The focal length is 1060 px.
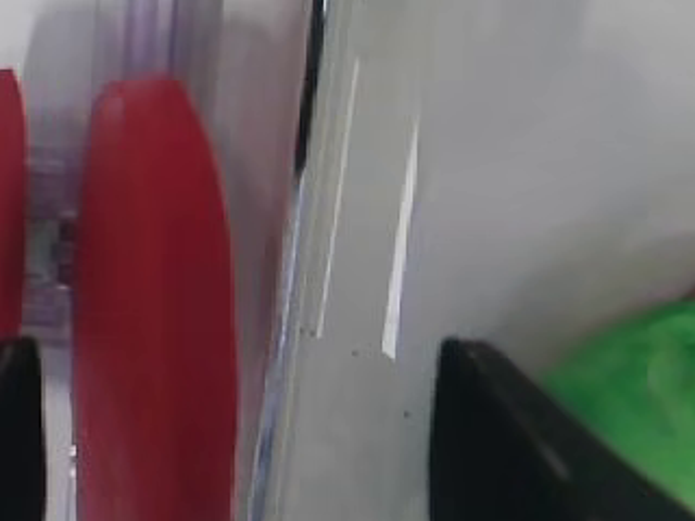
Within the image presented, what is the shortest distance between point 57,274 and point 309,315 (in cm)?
4.9

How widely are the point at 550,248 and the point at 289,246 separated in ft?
0.16

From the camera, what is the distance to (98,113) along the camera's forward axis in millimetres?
157

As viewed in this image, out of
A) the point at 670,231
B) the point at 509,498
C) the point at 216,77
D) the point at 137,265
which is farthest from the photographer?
the point at 670,231

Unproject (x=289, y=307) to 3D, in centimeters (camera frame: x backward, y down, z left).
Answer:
(-20.8, 0.9, 1.1)

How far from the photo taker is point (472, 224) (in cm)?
20.6

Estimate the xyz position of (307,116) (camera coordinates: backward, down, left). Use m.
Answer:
(-0.193, -0.026, 0.007)

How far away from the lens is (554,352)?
8.60 inches

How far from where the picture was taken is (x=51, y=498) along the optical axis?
0.22 m

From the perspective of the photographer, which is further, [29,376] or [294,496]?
[294,496]

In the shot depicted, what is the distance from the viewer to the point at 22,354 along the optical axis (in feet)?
0.36

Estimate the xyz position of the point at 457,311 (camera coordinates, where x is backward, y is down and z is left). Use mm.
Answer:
(-213, 10, -21)

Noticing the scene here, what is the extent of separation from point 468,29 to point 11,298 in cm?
9.3

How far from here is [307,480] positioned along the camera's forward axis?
224mm

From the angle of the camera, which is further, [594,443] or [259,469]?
[259,469]

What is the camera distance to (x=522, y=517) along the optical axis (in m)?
0.09

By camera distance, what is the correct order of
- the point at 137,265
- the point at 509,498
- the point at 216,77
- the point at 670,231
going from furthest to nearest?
the point at 670,231
the point at 216,77
the point at 137,265
the point at 509,498

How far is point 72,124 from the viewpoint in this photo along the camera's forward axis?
18.9 cm

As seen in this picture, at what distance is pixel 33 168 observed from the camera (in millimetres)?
190

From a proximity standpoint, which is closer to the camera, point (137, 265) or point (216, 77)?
point (137, 265)

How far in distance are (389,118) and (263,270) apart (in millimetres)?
38

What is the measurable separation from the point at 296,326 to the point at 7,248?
6.2 centimetres
